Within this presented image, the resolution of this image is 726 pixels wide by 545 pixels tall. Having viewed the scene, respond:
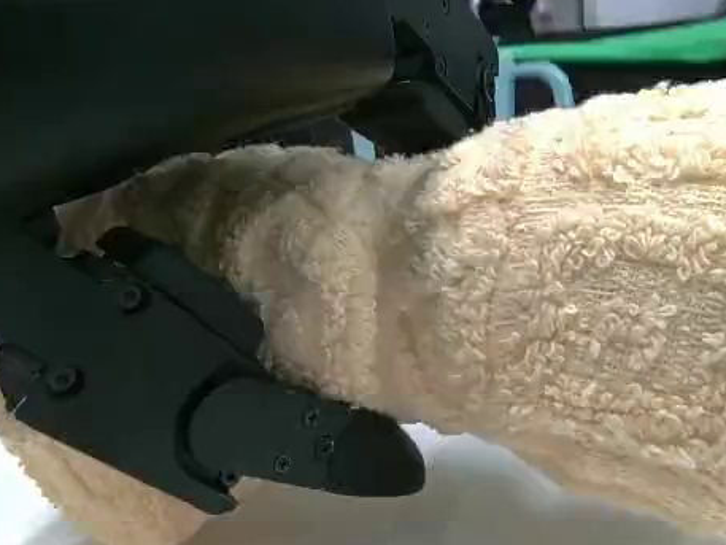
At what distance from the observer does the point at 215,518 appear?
0.154 m

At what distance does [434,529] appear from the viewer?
0.452 ft

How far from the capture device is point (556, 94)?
253 mm

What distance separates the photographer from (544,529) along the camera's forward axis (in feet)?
0.432

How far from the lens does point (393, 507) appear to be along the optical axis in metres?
0.147

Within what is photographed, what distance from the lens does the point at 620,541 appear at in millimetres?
124

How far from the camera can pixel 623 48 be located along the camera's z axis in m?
0.718

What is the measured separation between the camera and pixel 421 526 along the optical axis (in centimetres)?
14.0

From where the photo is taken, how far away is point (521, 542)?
129 millimetres
